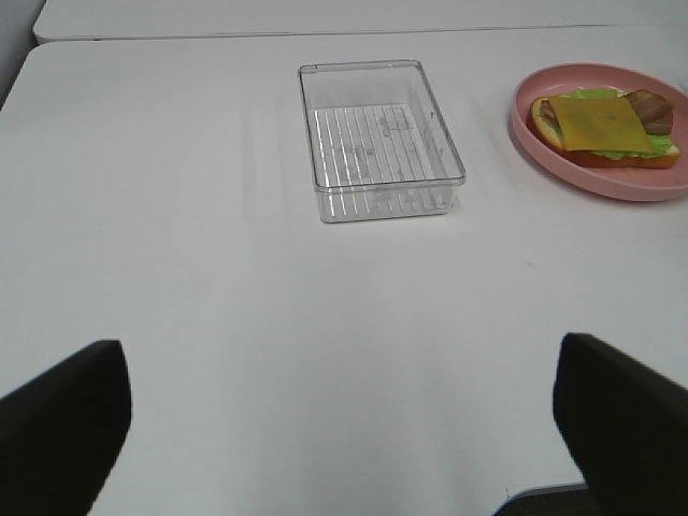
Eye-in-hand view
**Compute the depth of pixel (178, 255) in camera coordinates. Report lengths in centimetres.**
45.2

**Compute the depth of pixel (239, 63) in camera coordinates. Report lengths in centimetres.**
64.6

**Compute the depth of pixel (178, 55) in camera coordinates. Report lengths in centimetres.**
65.3

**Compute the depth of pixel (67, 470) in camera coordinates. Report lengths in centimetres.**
9.5

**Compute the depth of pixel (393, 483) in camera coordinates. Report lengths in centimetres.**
33.6

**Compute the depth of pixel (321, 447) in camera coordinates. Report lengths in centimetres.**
35.0

